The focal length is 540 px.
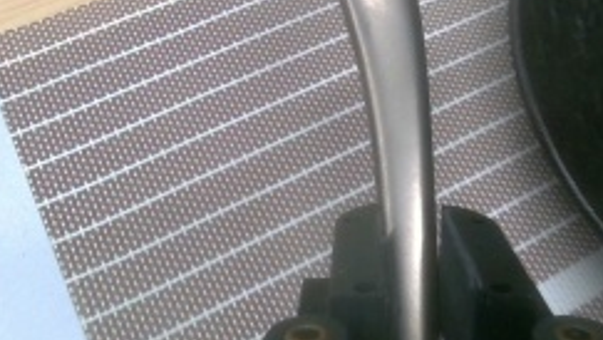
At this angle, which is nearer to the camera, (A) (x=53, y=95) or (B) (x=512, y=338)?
(B) (x=512, y=338)

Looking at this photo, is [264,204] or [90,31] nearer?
[264,204]

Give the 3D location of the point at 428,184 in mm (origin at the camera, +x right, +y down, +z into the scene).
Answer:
(23, 3, 96)

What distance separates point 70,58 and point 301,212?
0.09 m

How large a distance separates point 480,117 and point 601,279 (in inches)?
2.43

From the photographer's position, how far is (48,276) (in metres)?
0.16

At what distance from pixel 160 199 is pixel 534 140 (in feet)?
0.38

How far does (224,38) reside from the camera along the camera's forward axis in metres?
0.18

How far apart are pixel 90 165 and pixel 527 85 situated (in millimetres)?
129

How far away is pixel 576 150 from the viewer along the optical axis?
0.461 feet

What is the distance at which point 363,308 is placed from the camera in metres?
0.07

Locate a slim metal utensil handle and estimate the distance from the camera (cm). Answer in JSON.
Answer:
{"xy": [398, 145], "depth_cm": 9.8}

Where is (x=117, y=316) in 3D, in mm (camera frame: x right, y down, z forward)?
(-50, 40, 151)

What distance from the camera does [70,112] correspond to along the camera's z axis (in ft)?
0.58

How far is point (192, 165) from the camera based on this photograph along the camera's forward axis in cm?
16.8

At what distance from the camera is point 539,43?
0.15 meters

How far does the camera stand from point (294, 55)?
182mm

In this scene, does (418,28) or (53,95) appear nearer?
(418,28)
